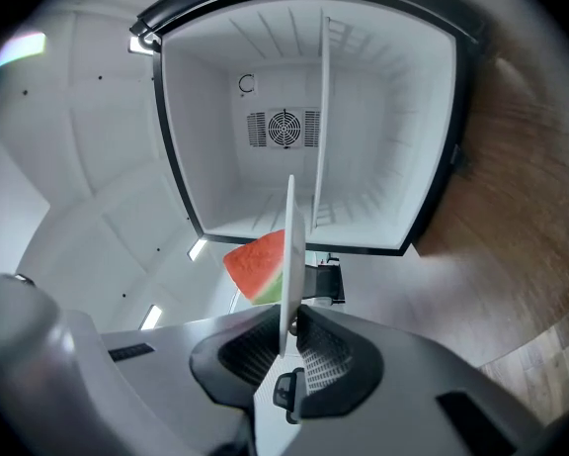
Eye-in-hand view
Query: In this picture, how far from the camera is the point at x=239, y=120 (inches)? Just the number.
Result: 14
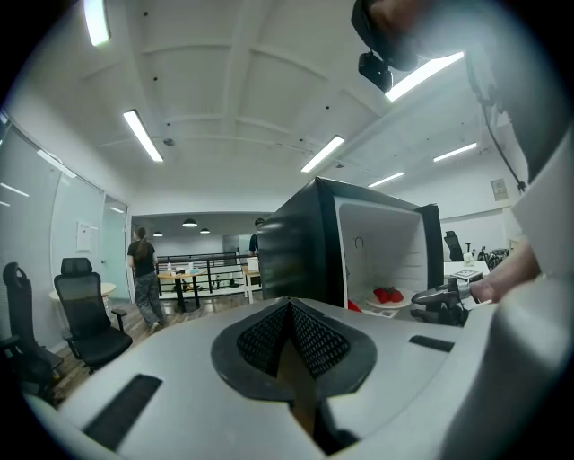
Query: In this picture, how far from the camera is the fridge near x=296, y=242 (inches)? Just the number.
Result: 8
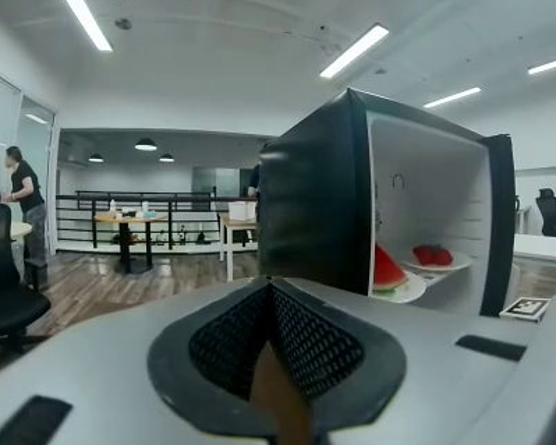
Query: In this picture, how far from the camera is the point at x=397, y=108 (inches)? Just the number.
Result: 8
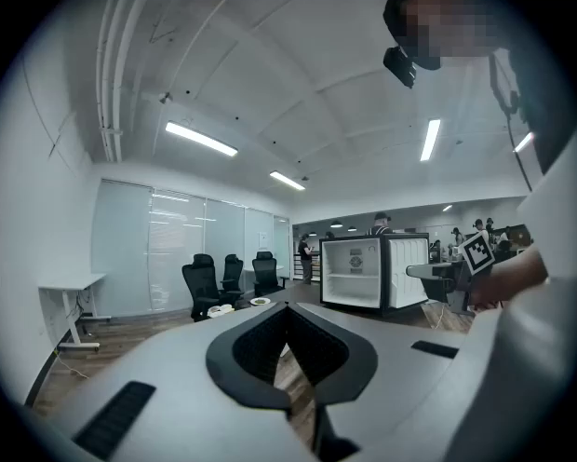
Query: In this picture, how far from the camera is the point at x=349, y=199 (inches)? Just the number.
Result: 165
